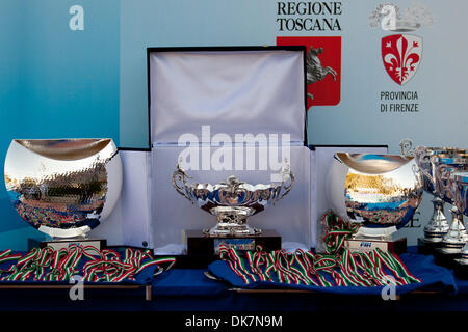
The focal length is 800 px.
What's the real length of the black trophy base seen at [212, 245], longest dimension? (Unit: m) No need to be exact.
0.3 m
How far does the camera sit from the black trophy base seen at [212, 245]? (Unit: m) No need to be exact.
2.7 m
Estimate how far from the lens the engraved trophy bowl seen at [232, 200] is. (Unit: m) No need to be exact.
2.7 m
